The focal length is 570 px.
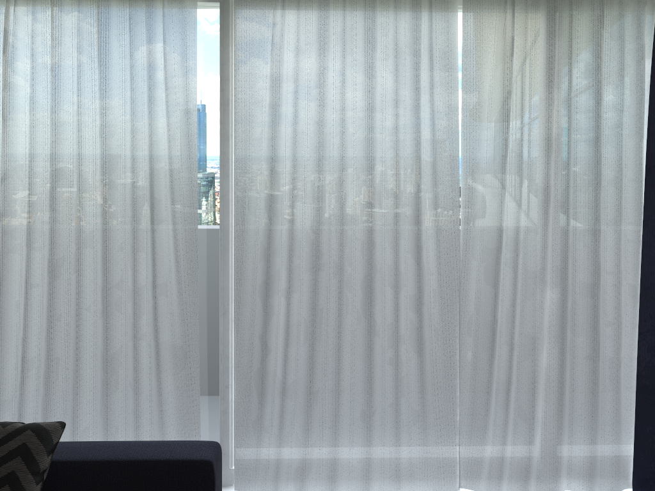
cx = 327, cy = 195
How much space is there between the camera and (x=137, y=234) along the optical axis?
110 inches

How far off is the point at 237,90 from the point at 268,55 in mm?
230

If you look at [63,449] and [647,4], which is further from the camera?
[647,4]

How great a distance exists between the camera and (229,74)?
2.86m

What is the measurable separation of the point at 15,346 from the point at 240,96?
1.68 m

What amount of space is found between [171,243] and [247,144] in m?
0.63

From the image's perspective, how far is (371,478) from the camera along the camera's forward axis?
2.79m

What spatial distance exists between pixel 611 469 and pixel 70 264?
290cm

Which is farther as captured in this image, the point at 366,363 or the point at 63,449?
the point at 366,363

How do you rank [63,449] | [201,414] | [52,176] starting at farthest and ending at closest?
[201,414] → [52,176] → [63,449]

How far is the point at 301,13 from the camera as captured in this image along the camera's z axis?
9.02 ft

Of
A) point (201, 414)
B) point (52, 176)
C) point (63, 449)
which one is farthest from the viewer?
point (201, 414)

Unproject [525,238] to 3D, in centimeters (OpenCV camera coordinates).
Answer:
(100, 22, 284)

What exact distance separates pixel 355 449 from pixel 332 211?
3.93ft

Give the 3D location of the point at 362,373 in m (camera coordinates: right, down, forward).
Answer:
(0.17, 0.88, 2.79)

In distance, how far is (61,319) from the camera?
2.80 meters

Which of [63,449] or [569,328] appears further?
[569,328]

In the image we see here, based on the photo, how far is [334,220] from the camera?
2.79 meters

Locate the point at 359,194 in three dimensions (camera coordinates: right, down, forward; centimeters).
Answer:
(16, -1, 280)

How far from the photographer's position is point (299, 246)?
2.80 m

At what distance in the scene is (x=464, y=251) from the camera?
2.79 meters

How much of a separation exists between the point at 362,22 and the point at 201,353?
186 cm

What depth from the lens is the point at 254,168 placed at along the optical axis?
2.77 metres
